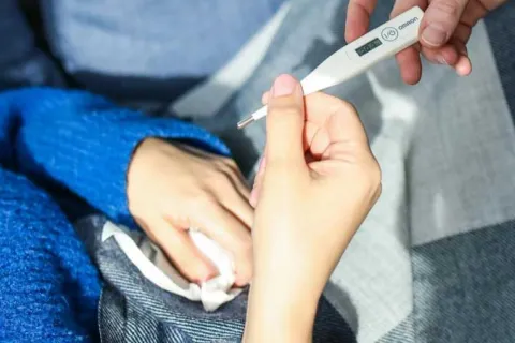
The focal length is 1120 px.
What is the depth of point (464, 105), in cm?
76.8
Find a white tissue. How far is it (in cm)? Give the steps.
Position in the image: (173, 277)
Edge pixels: (102, 237), (240, 292)
Apparent size = √((240 − 102)² + (292 − 237)²) = 149 px
Physical size ≈ 9.5 cm
Depth = focal length × physical size ÷ apparent size = 1120 × 9.5 ÷ 149 = 71.4 cm
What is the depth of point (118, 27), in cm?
88.0
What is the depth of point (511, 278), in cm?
69.8
